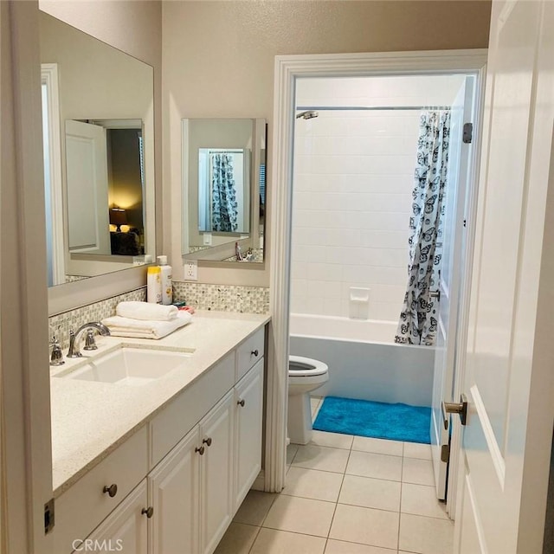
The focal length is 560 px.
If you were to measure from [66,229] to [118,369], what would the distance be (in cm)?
57

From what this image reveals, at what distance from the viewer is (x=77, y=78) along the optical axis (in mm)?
2141

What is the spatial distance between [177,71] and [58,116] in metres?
0.87

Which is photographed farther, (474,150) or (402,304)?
(402,304)

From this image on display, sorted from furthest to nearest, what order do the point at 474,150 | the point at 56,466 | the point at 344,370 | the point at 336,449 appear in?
the point at 344,370 > the point at 336,449 > the point at 474,150 > the point at 56,466

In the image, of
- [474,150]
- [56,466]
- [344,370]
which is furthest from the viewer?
[344,370]

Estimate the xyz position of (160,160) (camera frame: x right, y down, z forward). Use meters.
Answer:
(-0.58, -0.58, 2.79)

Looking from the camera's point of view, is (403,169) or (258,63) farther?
(403,169)

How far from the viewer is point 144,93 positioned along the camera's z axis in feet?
8.58

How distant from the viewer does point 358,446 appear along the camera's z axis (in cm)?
343

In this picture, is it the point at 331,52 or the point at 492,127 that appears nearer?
the point at 492,127

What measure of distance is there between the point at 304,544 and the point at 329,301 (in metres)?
2.51

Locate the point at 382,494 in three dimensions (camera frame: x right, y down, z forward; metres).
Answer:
(0.54, 1.12, 2.87)

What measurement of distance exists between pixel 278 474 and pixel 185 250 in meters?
1.25

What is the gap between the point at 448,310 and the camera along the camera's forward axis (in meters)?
2.80

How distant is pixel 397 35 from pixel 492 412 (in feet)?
6.33

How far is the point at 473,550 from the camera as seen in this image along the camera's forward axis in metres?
1.23

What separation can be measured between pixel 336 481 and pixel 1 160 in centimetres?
265

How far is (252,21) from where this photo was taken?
2.61 m

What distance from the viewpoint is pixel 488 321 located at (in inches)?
45.6

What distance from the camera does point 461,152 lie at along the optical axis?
2.68 metres

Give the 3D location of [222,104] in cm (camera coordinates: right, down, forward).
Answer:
(-27, -84, 271)

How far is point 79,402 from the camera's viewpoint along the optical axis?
1.55m
